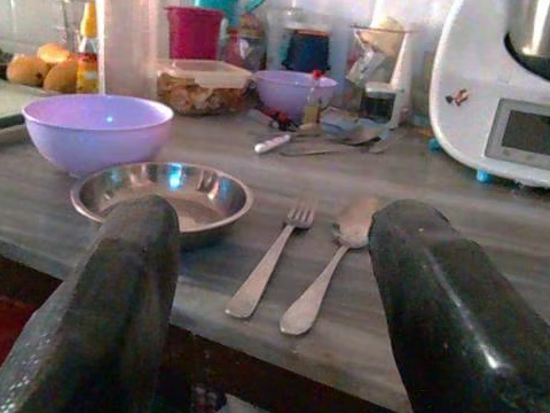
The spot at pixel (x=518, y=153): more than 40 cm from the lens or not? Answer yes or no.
Yes.
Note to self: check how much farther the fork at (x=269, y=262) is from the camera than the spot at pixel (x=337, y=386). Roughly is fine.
About 7 cm.
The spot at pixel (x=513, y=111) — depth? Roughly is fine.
About 57 cm.
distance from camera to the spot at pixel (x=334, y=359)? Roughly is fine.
About 26 cm.
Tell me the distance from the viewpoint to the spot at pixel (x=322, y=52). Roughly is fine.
About 85 cm.
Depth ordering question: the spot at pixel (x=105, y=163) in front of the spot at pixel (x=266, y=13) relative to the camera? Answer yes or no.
Yes.
